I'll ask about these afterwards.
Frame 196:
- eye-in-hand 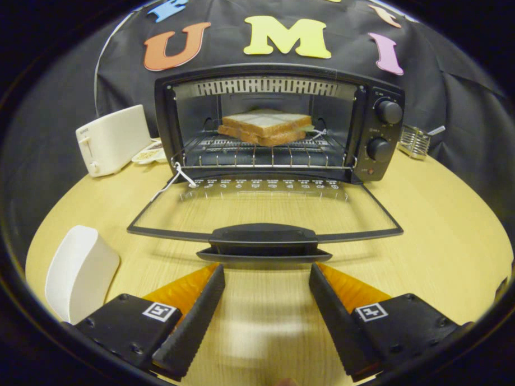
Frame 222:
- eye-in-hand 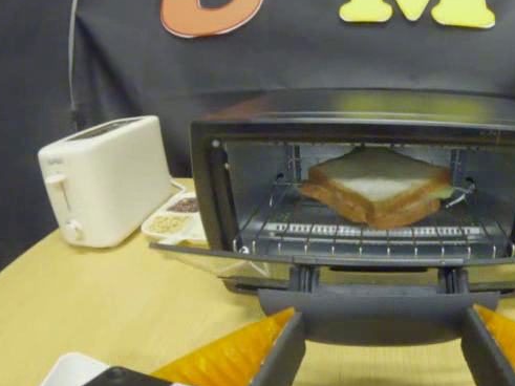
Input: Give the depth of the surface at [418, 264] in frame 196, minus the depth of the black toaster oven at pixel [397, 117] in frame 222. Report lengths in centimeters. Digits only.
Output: -8.0
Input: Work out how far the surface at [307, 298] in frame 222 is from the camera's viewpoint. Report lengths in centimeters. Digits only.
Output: 14.3
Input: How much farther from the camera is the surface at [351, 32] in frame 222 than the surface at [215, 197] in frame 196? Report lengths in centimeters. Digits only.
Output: 39.9
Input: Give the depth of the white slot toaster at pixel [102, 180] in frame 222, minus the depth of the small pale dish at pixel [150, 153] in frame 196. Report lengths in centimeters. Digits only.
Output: 5.7
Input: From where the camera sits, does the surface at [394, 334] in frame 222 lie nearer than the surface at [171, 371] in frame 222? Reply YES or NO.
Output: NO
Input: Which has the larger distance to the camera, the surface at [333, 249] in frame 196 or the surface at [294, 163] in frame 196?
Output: surface at [294, 163] in frame 196
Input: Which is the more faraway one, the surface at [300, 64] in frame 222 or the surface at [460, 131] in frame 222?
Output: surface at [300, 64] in frame 222
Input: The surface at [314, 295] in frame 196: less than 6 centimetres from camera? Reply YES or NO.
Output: NO
